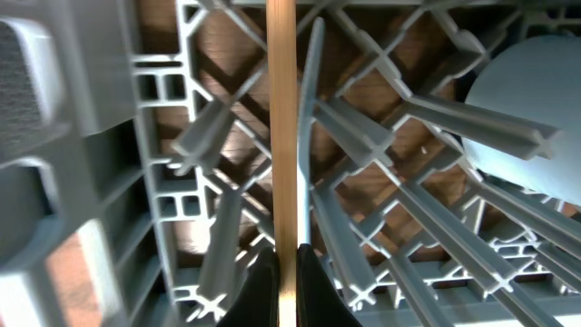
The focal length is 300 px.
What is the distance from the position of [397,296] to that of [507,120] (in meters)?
0.15

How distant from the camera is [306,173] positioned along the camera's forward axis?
0.16 m

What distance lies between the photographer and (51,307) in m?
0.09

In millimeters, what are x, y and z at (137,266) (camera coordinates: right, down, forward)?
(-84, 58, 164)

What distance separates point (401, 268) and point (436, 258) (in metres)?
0.05

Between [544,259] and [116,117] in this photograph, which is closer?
[116,117]

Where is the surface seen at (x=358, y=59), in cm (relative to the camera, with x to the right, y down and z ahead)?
(3.9, -5.6, 16.1)

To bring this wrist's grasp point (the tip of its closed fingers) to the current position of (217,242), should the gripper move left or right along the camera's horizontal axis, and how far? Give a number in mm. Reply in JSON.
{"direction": "left", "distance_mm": 29}

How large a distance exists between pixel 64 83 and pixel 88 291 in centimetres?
16.8

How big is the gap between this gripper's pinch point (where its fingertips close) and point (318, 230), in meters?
0.10

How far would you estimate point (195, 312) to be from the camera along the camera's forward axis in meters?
0.20

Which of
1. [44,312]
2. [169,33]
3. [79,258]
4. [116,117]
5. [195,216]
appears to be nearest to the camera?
[44,312]

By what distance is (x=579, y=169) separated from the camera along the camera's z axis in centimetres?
10.7

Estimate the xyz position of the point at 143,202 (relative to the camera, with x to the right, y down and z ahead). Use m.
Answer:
(-0.086, 0.024, 0.175)

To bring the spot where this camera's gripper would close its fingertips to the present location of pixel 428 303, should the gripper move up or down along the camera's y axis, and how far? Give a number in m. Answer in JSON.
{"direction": "down", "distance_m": 0.042}

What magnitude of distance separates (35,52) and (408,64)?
168 mm

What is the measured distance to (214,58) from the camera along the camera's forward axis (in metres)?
0.16

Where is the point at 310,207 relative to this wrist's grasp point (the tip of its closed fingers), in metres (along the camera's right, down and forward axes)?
(0.013, -0.010, 0.070)

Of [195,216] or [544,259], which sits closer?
[195,216]

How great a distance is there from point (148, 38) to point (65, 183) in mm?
86

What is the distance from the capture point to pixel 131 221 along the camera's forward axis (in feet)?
0.53

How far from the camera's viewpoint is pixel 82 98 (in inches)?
4.28

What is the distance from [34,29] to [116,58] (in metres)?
0.04

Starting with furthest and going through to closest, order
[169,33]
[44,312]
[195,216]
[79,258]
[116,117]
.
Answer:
[79,258] → [195,216] → [169,33] → [116,117] → [44,312]

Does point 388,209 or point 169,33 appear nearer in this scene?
point 169,33

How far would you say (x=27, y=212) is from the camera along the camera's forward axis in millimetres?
89

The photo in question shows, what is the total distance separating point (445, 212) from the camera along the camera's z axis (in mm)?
146
